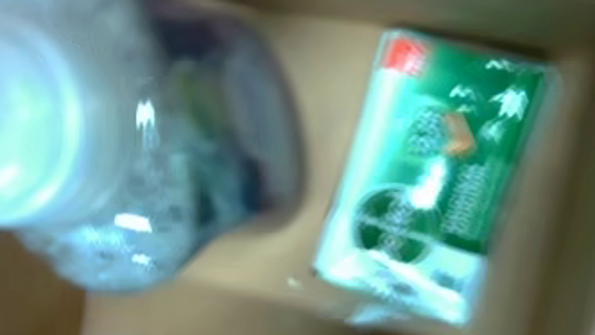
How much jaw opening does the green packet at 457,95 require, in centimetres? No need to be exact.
5 cm wide.
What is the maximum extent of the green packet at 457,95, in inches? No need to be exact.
Around 4 in long.
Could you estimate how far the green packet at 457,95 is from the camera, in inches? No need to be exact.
About 7 in.
